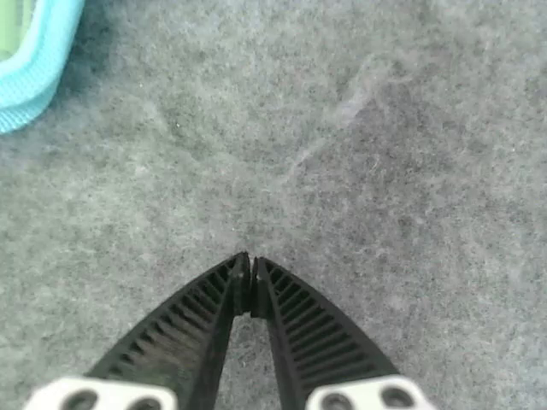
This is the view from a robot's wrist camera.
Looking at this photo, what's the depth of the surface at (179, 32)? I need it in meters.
0.153

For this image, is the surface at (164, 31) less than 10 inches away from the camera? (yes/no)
yes

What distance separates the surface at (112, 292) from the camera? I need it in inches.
5.6

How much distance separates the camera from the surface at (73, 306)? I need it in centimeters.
14.1

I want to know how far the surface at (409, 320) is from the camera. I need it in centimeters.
15.6

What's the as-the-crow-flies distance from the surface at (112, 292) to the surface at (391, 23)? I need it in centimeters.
15.6

